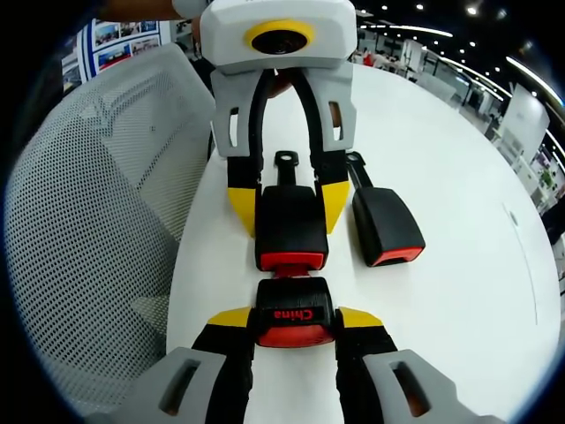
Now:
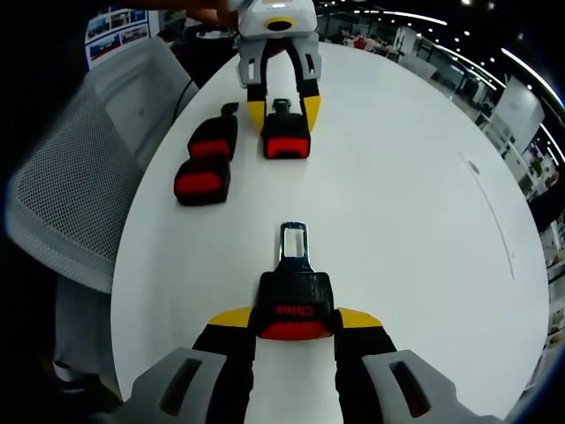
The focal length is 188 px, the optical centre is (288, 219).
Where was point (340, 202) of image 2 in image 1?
[434, 309]
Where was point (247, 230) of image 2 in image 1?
hidden
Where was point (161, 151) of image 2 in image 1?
[193, 224]
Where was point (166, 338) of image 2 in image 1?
out of view
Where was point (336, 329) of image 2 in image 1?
on the gripper
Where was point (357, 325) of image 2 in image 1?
on the gripper
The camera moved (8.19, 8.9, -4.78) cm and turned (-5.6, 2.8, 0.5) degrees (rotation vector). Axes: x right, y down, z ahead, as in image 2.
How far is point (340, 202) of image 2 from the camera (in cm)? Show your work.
Match in image 1: (434, 309)
Lens distortion: too large to triangulate
Depth ≈ 18.5 cm
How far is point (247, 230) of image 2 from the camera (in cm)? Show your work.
Match in image 1: hidden, so can't triangulate
Depth ≈ 16.4 cm
